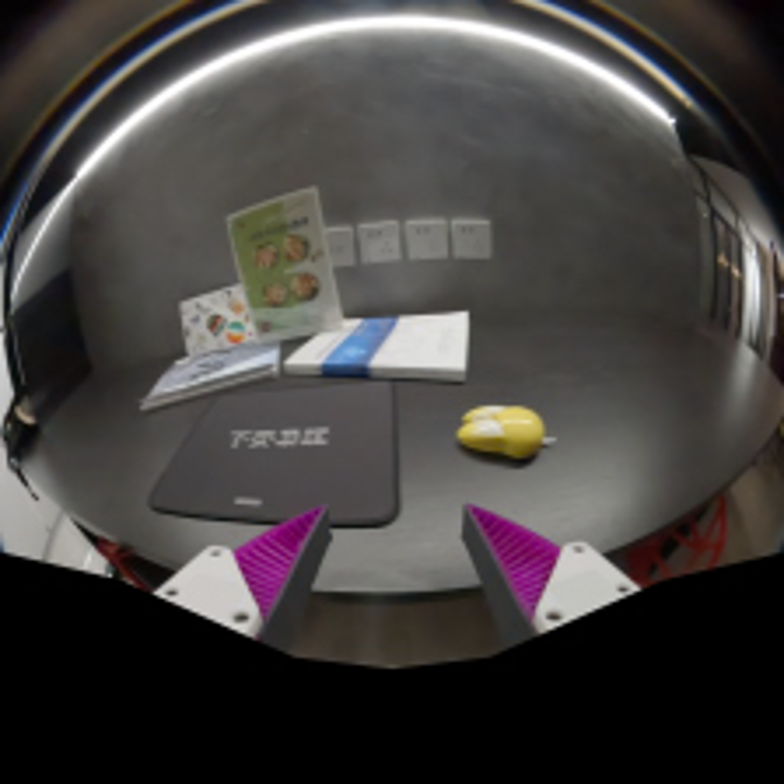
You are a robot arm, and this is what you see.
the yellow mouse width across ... 0.048 metres
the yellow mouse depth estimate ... 0.292 metres
